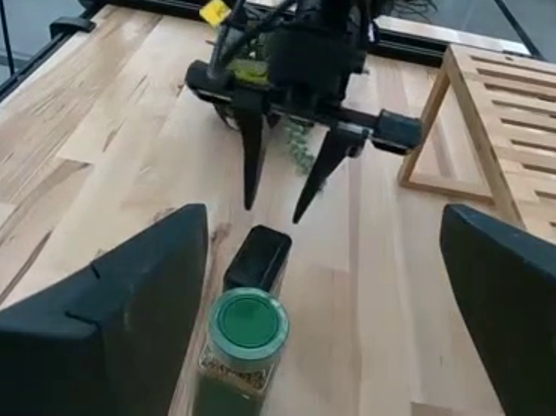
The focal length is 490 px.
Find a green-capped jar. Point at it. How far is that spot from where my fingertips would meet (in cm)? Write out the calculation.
Where the fingertips would meet: at (329, 229), depth: about 10.9 cm
Green-capped jar: at (248, 325), depth: about 25.1 cm
Forward = object depth - fingertip depth = 25.1 - 10.9 = 14.2 cm
Right of the fingertips: about -2.8 cm
Down from the fingertips: about 7.4 cm
Straight-line distance = sqrt(forward^2 + right^2 + down^2) = sqrt(14.2^2 + (-2.8)^2 + 7.4^2) = 16.3 cm
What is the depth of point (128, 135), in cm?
53.3
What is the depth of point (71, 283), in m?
0.068
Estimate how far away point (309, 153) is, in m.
0.544
